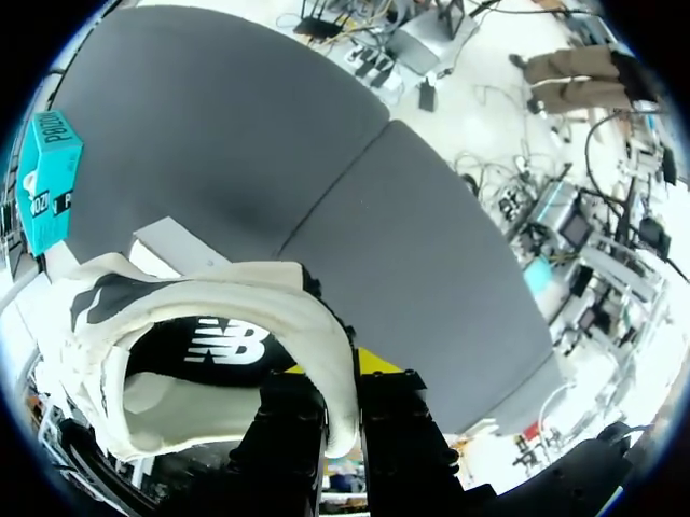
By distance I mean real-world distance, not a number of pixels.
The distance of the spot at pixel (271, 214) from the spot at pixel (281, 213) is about 2 cm.
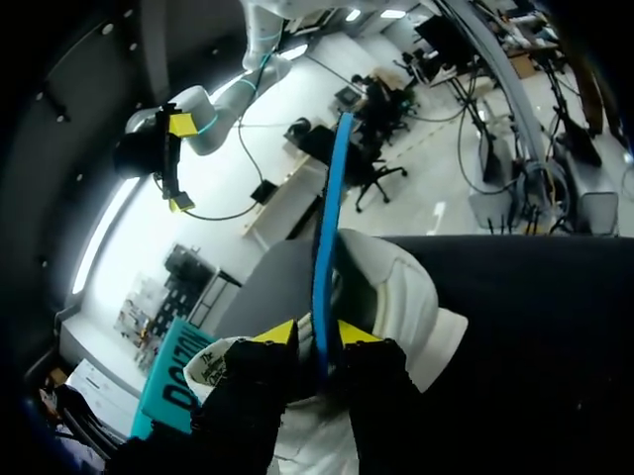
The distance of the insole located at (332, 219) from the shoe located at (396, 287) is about 5 cm.
